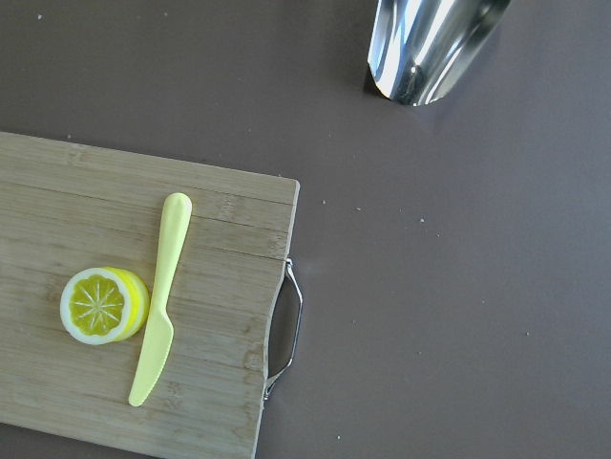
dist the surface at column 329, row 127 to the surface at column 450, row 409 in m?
0.249m
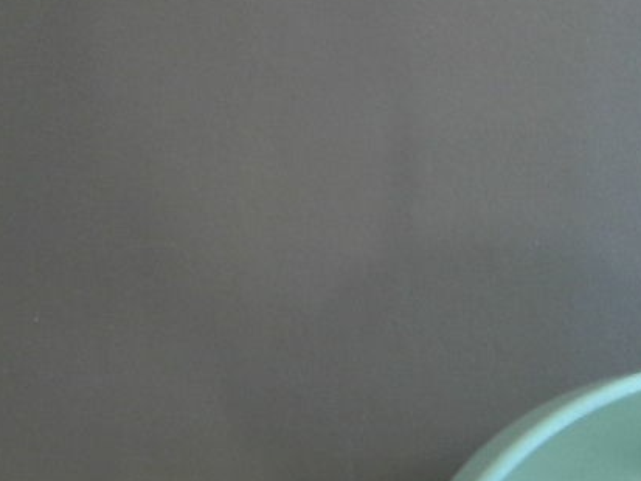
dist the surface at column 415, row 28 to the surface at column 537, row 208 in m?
0.061m
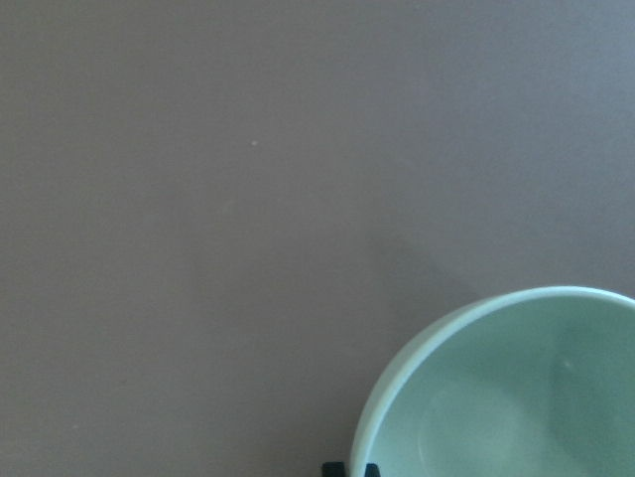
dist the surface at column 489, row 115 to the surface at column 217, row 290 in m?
0.153m
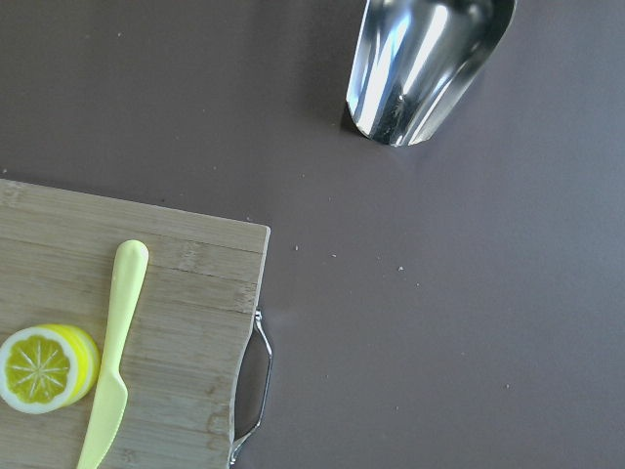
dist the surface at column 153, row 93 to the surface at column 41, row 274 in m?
0.156m
